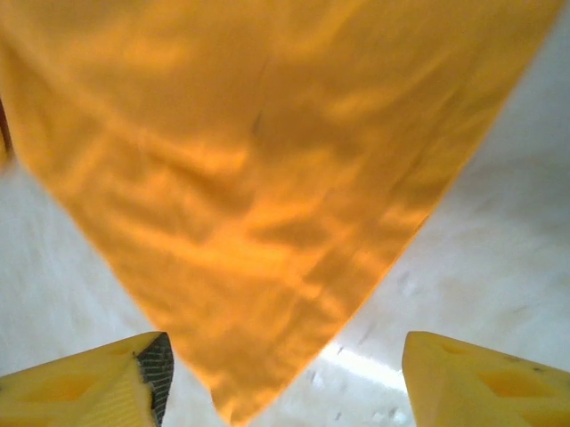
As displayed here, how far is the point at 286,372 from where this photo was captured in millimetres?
207

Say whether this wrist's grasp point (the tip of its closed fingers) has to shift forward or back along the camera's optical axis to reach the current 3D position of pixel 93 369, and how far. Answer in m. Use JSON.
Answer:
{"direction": "back", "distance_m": 0.022}

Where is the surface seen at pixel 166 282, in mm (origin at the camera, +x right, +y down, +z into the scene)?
(-78, 43, 231)

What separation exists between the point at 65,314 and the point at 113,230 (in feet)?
0.295

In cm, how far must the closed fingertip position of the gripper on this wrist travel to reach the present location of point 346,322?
10.7

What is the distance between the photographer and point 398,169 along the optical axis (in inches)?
7.01

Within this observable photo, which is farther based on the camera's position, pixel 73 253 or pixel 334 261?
pixel 73 253

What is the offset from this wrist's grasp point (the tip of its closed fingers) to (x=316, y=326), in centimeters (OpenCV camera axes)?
(1.7, 2.6, 10.4)

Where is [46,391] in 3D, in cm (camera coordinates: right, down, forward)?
(-4.7, 3.4, 6.8)

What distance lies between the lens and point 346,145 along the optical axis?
0.611 ft

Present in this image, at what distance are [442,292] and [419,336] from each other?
0.341ft

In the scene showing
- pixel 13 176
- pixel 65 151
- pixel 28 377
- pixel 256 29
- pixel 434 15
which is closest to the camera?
pixel 28 377

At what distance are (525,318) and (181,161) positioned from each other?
0.207 metres

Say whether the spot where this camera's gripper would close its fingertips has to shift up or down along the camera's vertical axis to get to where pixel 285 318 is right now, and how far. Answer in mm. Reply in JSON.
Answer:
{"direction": "down", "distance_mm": 23}

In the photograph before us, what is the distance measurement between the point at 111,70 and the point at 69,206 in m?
0.105

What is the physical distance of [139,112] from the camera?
23.2cm

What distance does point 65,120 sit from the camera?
0.254 metres

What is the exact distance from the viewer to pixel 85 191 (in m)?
0.253

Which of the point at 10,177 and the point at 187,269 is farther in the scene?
the point at 10,177

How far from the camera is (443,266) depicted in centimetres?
17.7

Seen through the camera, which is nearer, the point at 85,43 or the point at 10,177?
the point at 85,43

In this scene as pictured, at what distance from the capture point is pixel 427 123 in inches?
6.83

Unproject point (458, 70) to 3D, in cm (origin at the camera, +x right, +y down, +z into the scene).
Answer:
(8.4, -7.1, 16.8)

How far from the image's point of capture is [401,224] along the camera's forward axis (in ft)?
0.591

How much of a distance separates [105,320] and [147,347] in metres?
0.212

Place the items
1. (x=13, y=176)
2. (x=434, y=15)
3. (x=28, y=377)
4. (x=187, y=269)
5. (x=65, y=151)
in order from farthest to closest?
1. (x=13, y=176)
2. (x=65, y=151)
3. (x=187, y=269)
4. (x=434, y=15)
5. (x=28, y=377)

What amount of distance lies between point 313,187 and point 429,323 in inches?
3.68
